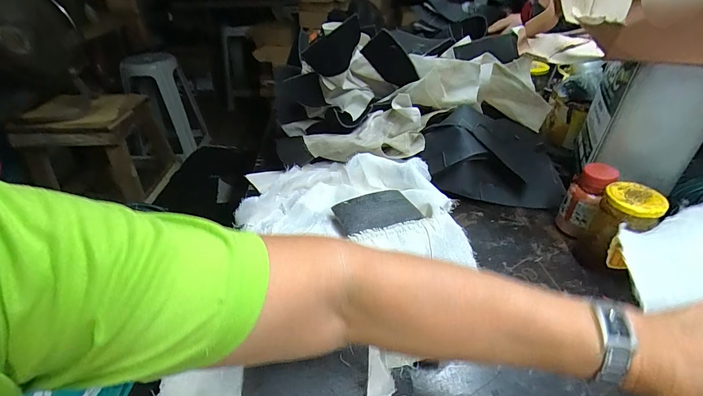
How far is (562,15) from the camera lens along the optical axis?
45.9cm

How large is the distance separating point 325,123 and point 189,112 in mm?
2352

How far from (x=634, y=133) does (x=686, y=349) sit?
0.308 meters

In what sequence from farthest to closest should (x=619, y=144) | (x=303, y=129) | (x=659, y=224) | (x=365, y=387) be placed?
(x=303, y=129), (x=619, y=144), (x=659, y=224), (x=365, y=387)

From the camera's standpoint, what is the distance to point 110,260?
0.174 meters

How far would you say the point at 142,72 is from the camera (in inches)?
91.29

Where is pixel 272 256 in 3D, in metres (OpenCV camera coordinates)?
(-0.053, 0.039, 0.240)

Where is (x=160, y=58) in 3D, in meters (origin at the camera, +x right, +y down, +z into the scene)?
(-1.162, -0.846, 2.183)

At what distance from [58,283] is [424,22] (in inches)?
38.12

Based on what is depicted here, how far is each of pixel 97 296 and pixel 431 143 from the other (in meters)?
0.481

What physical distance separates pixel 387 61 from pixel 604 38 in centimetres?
35.4

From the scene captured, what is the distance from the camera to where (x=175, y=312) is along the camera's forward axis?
186 mm

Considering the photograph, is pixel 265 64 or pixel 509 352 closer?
pixel 509 352

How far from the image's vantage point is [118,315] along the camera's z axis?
17.2 centimetres

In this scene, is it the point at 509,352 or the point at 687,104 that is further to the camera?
the point at 687,104

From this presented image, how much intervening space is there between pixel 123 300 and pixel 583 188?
1.610 ft

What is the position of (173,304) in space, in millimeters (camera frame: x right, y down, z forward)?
(-92, 55, 185)

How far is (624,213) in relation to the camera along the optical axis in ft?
1.294

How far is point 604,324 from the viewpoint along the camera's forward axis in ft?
0.799

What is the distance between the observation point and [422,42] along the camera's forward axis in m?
0.714

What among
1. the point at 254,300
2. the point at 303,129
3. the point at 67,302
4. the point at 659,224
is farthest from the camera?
the point at 303,129

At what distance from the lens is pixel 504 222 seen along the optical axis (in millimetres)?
519
